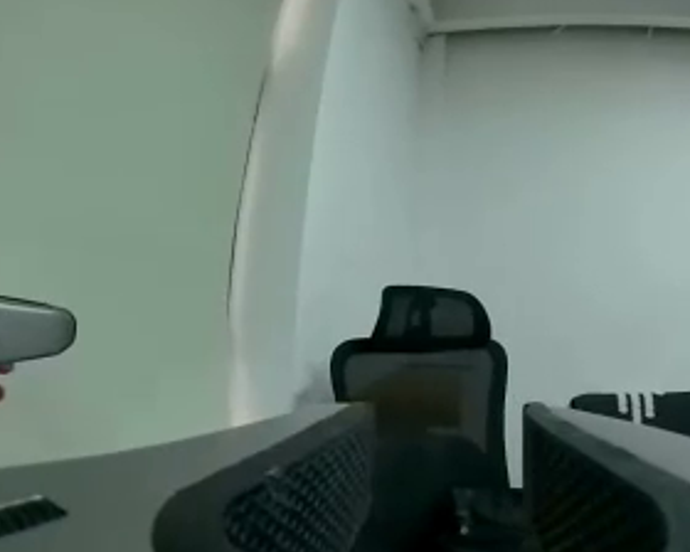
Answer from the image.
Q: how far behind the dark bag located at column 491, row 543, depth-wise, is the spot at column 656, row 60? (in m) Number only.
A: 0.72
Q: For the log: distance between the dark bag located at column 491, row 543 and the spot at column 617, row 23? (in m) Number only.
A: 2.55
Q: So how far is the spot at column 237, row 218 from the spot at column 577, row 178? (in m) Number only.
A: 1.70
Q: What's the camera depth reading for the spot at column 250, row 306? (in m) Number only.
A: 1.15
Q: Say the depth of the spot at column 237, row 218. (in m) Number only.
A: 1.17
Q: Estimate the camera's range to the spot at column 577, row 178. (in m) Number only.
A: 1.70
